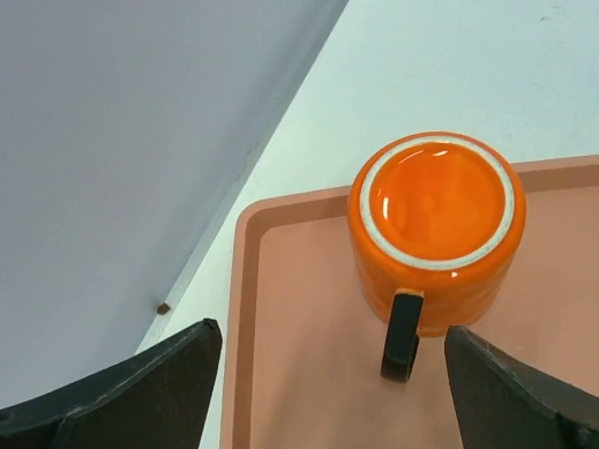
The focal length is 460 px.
Question: If x were measured leftward from the right edge, which of the orange mug and the image centre would have the higher x, the object or the centre?
Answer: The centre.

Question: The orange mug sits toward which compass direction, east or west, if this photo was taken with the camera level and looking south?
Answer: West.

